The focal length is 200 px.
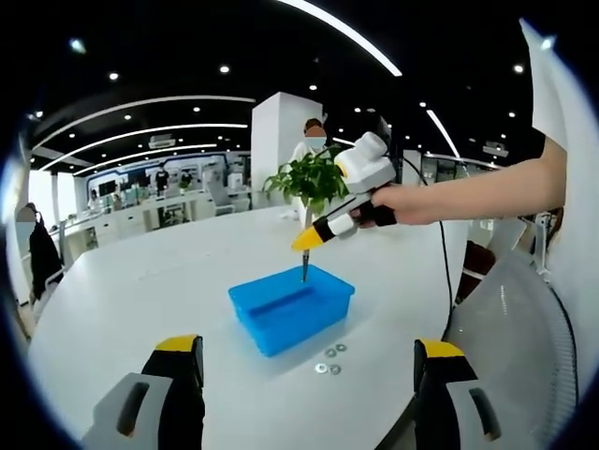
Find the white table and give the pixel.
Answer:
(141, 292)

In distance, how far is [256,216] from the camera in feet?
3.48

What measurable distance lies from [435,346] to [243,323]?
26.7 cm

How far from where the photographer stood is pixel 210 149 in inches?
177.43

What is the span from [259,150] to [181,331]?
11.789 feet

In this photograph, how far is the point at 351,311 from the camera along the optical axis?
0.33 meters

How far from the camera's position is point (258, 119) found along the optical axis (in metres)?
3.07

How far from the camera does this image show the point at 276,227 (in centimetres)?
84.1

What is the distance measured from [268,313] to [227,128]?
568.2 cm

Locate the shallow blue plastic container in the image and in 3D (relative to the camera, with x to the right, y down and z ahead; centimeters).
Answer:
(291, 309), at (-3.3, 11.3, 32.7)

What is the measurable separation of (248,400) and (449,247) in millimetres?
770

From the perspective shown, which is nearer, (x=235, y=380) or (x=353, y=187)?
(x=235, y=380)

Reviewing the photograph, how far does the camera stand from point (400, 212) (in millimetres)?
257

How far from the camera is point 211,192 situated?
2.29 m

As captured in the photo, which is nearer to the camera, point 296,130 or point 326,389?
point 326,389

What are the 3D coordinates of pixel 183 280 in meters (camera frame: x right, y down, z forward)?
(-0.305, 0.088, 0.400)

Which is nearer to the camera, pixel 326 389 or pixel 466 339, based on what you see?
pixel 326 389

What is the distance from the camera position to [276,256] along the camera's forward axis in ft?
1.81

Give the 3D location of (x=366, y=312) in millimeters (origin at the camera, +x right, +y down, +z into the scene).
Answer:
(98, 120, 323)
